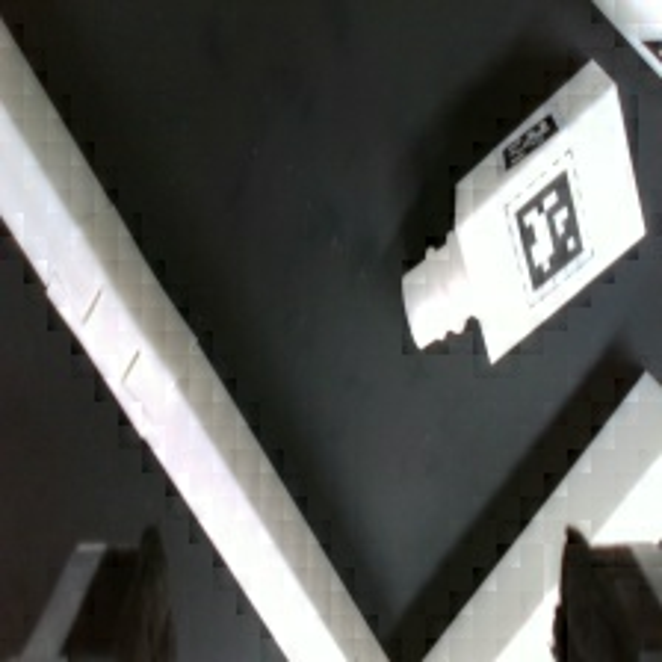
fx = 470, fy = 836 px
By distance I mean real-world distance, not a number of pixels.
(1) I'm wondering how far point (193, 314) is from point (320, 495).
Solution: 8.0 cm.
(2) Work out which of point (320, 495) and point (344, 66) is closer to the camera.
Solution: Point (344, 66).
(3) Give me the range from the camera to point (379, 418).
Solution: 22.8 cm.
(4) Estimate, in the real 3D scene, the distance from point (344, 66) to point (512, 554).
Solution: 15.7 cm.
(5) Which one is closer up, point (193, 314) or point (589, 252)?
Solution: Point (589, 252).
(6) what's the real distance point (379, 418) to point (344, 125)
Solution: 8.1 cm.
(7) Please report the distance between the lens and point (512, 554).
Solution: 23.6 cm.
